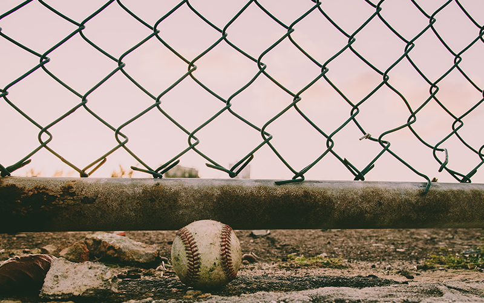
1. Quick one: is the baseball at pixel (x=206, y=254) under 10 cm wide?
yes
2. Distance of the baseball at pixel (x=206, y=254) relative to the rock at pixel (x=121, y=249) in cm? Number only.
22.9
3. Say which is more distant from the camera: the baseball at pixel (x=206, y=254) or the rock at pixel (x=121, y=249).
rock
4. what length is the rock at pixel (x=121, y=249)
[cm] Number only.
11.0
